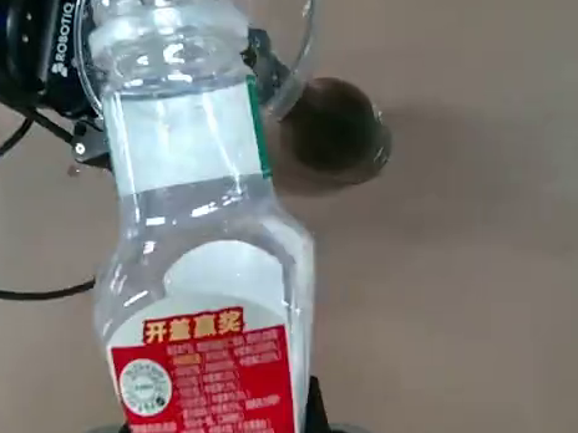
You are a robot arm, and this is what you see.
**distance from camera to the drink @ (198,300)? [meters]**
~0.106m

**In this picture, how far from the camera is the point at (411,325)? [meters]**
~0.535m

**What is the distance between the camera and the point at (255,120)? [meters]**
~0.120m

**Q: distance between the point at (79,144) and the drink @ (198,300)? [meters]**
~0.197m

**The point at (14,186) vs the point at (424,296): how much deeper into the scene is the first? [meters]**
~0.180m

